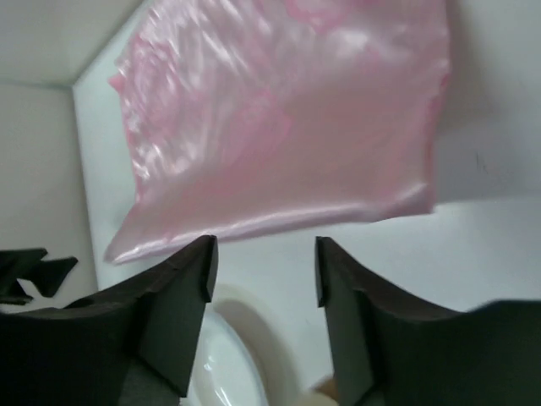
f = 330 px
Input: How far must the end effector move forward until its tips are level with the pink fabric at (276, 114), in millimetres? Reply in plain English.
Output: Counting only the direction the gripper points, the pink fabric at (276, 114) is ahead of the jaw tips by 226 mm.
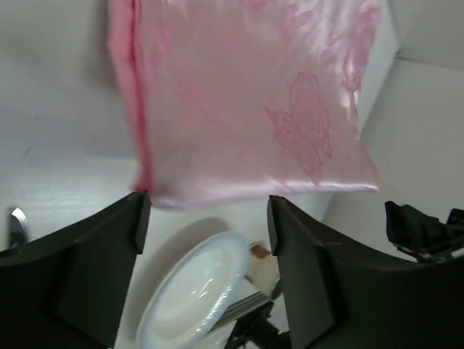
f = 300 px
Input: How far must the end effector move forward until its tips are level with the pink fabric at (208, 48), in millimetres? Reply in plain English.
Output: Counting only the direction the gripper points, the pink fabric at (208, 48) is ahead of the jaw tips by 186 mm.
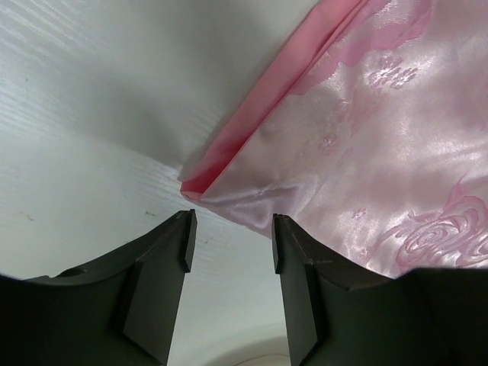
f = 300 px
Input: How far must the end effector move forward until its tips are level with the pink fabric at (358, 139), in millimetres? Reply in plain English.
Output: Counting only the direction the gripper points, the pink fabric at (358, 139) is ahead of the jaw tips by 52 mm.
